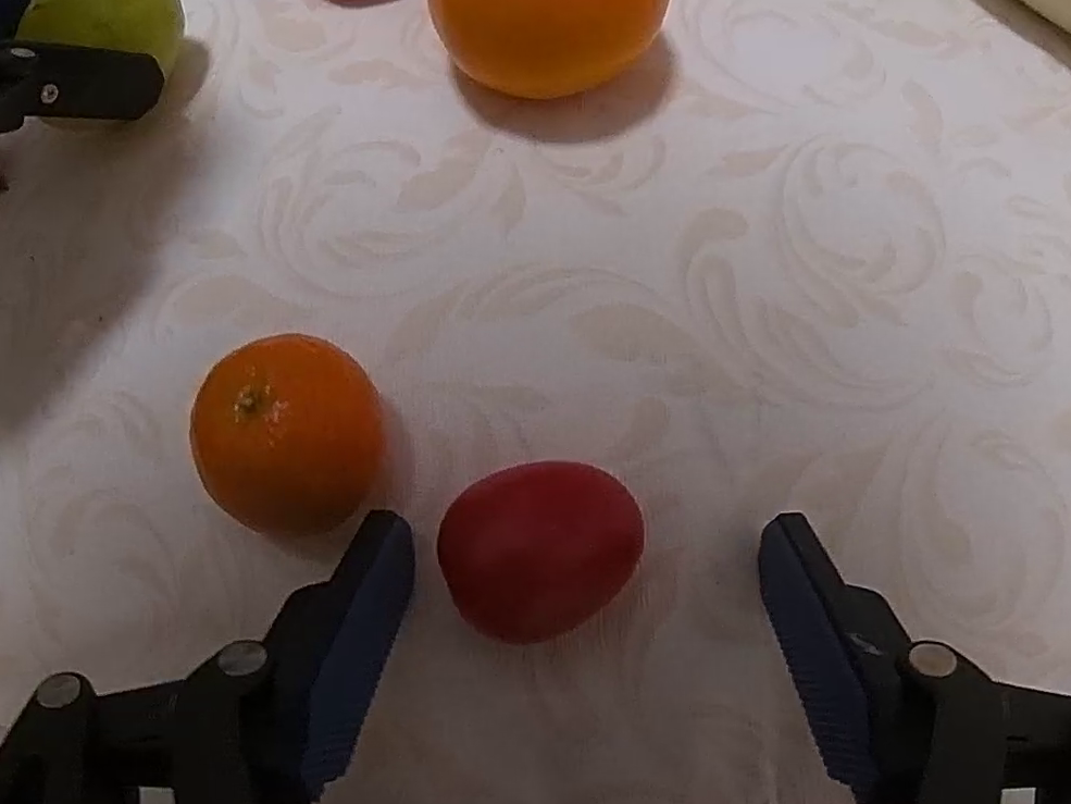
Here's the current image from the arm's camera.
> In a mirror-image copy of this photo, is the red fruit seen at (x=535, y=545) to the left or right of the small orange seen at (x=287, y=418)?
left
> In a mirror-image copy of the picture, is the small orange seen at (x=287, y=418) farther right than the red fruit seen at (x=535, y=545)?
yes
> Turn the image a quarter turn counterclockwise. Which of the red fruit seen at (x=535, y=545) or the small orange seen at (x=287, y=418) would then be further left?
the small orange
